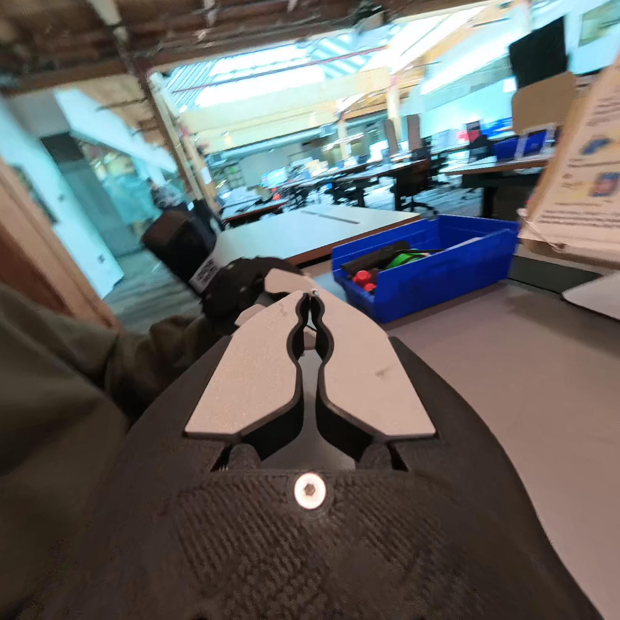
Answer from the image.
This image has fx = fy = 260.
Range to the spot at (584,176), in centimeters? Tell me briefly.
The estimated depth of the spot at (584,176) from the camera is 32.6 cm.
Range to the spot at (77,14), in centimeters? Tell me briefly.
The estimated depth of the spot at (77,14) from the camera is 330.6 cm.
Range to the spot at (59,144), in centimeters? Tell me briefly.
The estimated depth of the spot at (59,144) from the camera is 411.9 cm.
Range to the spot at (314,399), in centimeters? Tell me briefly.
The estimated depth of the spot at (314,399) from the camera is 34.7 cm.
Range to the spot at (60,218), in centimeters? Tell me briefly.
The estimated depth of the spot at (60,218) from the camera is 384.9 cm.
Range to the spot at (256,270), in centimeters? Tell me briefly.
The estimated depth of the spot at (256,270) from the camera is 26.5 cm.
